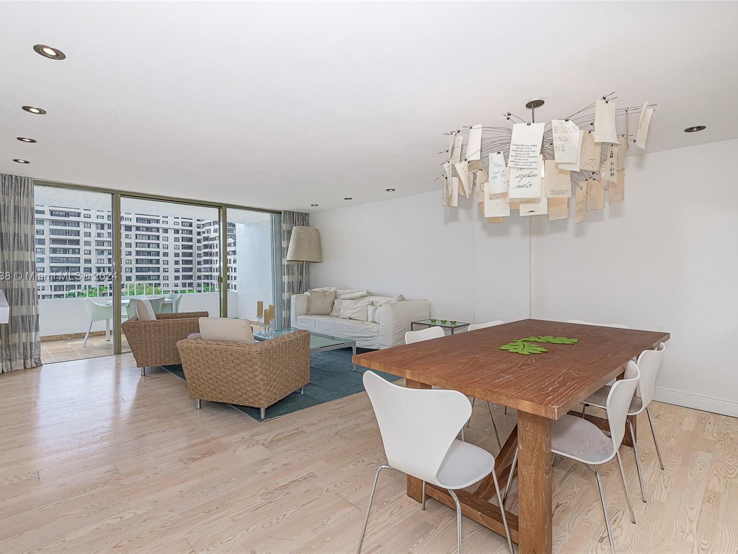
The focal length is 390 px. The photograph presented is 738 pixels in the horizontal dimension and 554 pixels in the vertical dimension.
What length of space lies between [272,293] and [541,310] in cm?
472

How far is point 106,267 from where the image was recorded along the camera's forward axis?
548cm

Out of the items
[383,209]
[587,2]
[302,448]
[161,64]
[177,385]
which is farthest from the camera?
[383,209]

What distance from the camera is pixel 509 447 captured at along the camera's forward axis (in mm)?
2256

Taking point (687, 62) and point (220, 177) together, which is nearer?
point (687, 62)

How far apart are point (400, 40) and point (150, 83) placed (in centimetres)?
151

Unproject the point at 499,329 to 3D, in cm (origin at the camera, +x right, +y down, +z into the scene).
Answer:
(106, 43, 313)

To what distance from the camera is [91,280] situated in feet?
17.6

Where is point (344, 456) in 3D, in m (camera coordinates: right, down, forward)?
(-0.17, 1.21, 2.61)

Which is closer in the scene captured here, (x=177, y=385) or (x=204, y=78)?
(x=204, y=78)

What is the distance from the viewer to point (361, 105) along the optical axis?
262cm

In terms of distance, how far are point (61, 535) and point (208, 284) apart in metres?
5.03

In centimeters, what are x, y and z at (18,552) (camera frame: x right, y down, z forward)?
(-157, 123, 172)

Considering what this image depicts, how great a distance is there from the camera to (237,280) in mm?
6899

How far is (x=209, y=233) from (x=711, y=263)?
659 centimetres

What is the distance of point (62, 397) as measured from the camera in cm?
375

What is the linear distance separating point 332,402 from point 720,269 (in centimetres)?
364

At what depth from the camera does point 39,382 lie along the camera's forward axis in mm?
4217

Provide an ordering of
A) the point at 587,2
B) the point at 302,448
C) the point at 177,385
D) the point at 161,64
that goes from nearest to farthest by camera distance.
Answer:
the point at 587,2 < the point at 161,64 < the point at 302,448 < the point at 177,385

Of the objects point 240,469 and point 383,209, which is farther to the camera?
point 383,209

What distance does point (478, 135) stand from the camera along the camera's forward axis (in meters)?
2.27

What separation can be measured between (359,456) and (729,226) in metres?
3.65

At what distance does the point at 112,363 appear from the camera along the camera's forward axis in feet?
16.6
